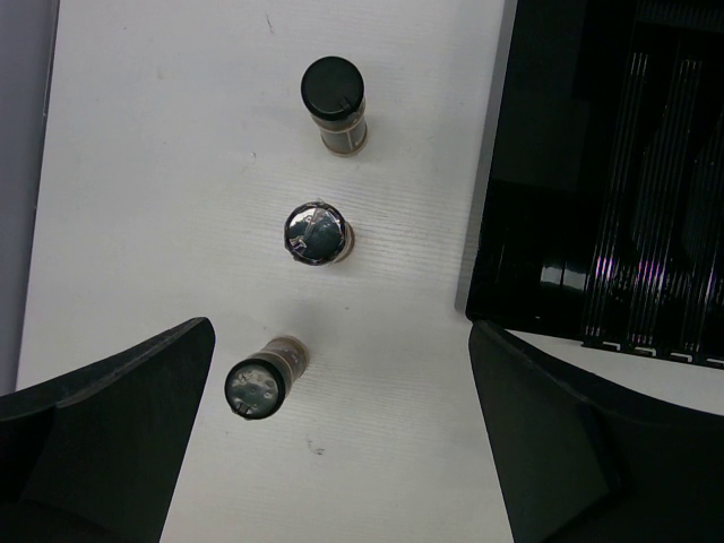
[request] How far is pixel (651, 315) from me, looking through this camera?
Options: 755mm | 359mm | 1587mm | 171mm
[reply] 359mm
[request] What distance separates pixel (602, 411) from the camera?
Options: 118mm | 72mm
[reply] 72mm
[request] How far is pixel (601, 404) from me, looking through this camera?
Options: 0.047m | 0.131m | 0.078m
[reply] 0.078m
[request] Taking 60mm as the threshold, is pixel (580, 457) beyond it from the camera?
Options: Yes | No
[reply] Yes
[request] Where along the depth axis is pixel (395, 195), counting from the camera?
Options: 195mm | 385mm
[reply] 385mm
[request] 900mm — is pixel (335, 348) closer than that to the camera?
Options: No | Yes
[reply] Yes
